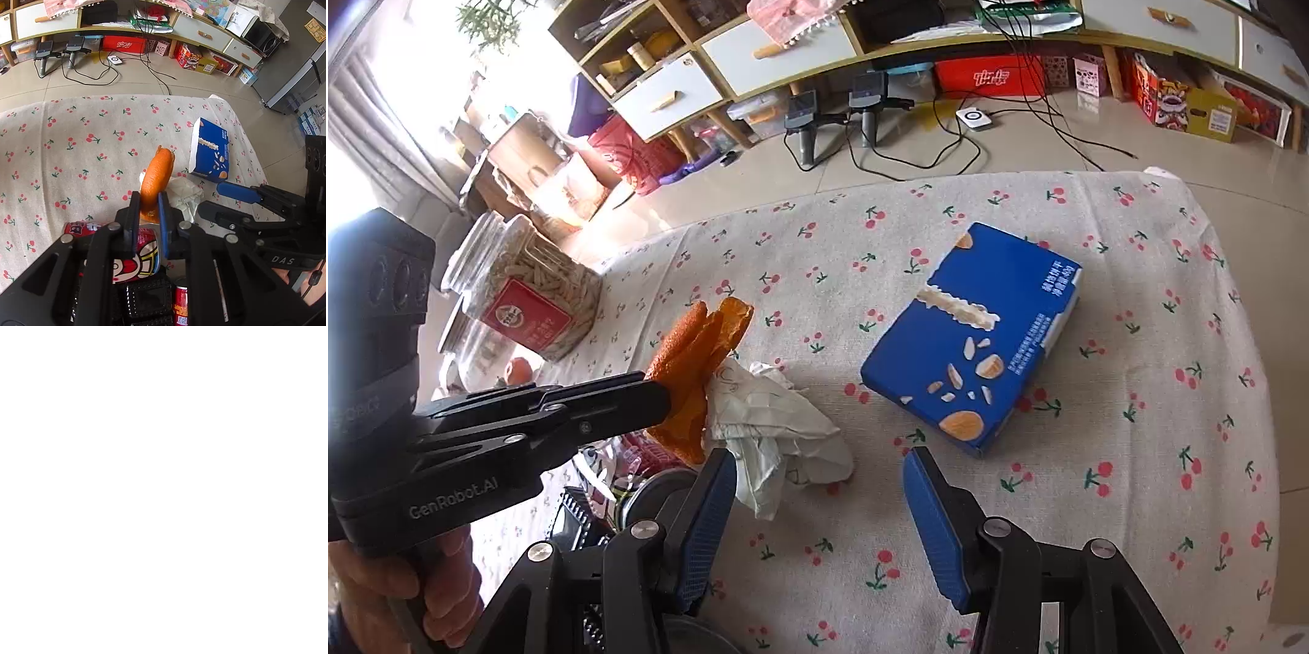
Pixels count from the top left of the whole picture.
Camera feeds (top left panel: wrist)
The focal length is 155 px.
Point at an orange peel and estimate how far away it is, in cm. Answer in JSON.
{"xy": [156, 179], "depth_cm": 12.3}
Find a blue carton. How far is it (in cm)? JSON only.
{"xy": [210, 150], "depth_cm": 20.9}
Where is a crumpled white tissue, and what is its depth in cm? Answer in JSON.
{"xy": [184, 193], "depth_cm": 14.8}
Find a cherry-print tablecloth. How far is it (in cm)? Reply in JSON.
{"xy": [67, 150], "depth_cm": 17.1}
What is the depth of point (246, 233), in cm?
9.2
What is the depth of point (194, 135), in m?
0.232
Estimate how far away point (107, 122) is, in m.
0.205
